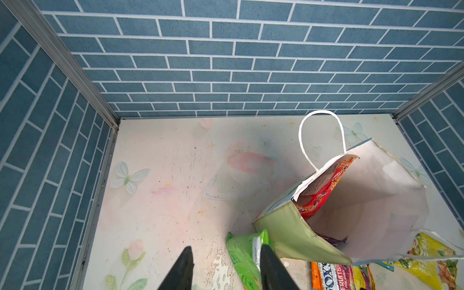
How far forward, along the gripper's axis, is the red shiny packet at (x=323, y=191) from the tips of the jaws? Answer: 7.6 inches.
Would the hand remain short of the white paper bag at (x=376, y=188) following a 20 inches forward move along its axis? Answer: No.
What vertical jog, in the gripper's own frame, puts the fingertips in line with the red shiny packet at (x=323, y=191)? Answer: 4.5 inches down.
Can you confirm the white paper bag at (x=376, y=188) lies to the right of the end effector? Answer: Yes.
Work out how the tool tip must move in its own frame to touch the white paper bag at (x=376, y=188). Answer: 12.2 inches right, 4.7 inches down, 8.2 inches forward.
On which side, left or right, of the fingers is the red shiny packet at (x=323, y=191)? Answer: Right.
